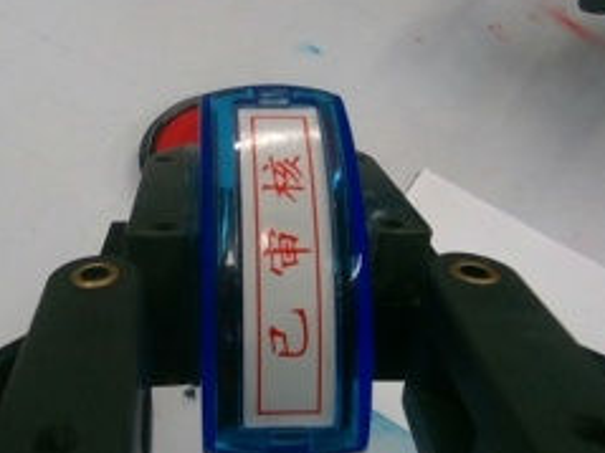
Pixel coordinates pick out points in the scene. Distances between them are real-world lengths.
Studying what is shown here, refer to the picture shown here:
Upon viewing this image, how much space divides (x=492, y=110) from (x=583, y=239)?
0.076m

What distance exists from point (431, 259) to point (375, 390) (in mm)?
120

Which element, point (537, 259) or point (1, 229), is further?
point (537, 259)

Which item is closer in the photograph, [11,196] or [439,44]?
[11,196]

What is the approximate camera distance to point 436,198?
244 mm

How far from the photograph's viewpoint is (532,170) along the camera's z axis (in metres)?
0.262

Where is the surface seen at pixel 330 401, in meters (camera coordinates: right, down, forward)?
(0.004, 0.026, 0.083)

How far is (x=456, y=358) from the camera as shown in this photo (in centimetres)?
7.2

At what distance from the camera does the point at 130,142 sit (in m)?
0.238

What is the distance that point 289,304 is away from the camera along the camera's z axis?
8.1cm

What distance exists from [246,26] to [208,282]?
0.242 metres

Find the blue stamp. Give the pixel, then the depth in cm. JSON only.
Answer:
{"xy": [279, 266], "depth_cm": 8.2}

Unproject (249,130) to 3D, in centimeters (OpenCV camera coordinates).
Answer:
(-0.9, -1.6, 9.1)

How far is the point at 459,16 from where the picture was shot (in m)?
0.319

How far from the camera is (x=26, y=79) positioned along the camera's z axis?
25.0cm

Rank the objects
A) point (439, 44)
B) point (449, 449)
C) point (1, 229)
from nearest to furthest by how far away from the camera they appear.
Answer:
1. point (449, 449)
2. point (1, 229)
3. point (439, 44)

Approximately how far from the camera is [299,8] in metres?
0.306

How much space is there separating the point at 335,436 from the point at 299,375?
0.037 ft
